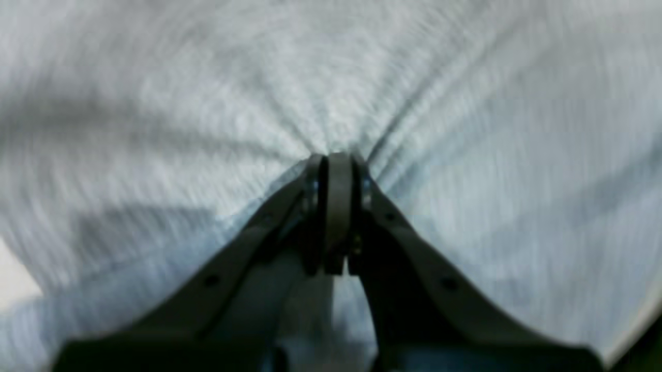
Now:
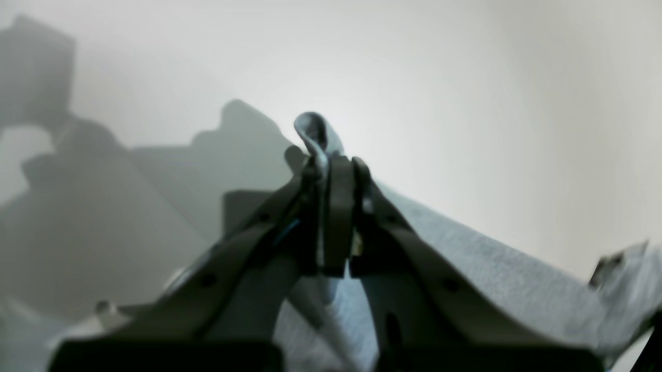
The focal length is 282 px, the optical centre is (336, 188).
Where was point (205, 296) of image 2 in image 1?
on the gripper
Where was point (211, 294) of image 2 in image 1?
on the gripper
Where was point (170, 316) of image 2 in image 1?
on the gripper
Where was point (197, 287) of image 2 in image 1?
on the gripper
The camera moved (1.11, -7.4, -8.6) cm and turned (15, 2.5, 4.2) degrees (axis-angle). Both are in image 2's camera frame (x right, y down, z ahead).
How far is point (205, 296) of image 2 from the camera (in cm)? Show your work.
Match in image 1: it moves with the camera, so can't triangulate
Depth by eye: about 5.7 cm
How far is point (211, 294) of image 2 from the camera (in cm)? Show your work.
Match in image 1: it moves with the camera, so can't triangulate
Depth by eye: about 5.8 cm
